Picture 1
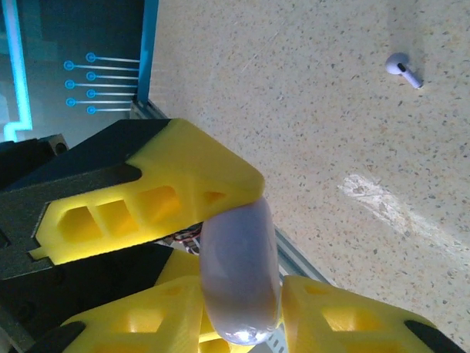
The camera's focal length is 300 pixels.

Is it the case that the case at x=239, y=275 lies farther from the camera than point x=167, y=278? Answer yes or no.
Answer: No.
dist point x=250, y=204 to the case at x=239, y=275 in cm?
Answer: Roughly 2.0 cm.
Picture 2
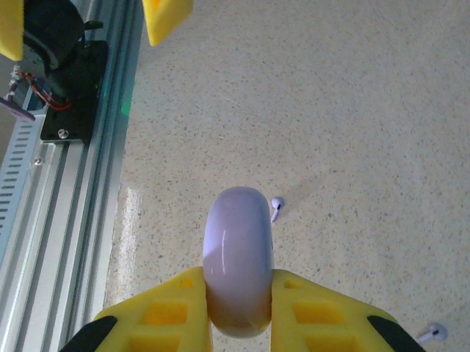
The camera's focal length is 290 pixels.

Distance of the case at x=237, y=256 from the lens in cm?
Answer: Roughly 7.8 cm.
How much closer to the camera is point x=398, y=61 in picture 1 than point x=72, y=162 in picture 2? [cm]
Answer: 18.1 cm.
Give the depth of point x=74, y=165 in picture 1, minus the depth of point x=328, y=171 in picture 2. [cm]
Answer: -31.7 cm.
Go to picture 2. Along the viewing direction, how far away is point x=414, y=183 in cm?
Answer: Roughly 39.0 cm.
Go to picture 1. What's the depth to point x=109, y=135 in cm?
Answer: Roughly 10.2 cm.
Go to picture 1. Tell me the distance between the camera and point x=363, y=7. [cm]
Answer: Roughly 24.9 cm.
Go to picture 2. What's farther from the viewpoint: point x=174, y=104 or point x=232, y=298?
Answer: Point x=174, y=104.
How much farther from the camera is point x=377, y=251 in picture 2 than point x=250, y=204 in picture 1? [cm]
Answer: 26.6 cm.
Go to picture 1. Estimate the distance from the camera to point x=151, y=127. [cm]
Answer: Roughly 10.2 cm.
